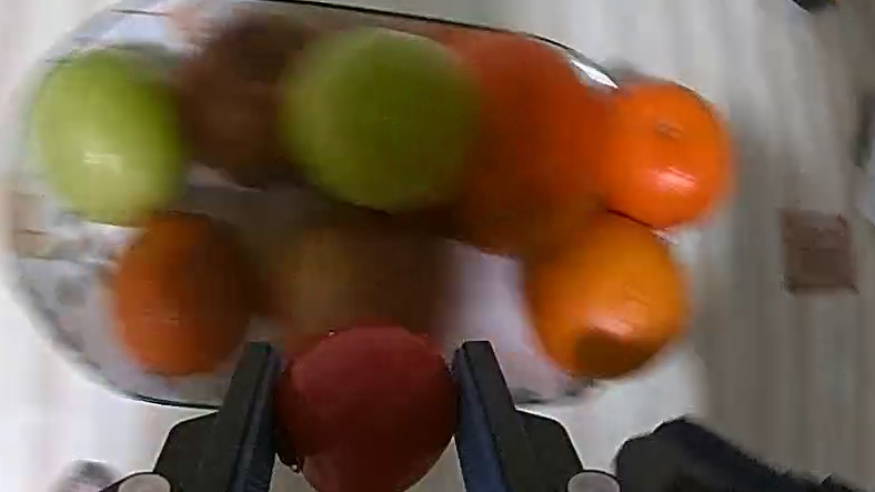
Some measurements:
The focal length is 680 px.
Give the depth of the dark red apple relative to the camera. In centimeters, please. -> roughly 10.4 cm
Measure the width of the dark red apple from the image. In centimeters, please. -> roughly 3.0 cm
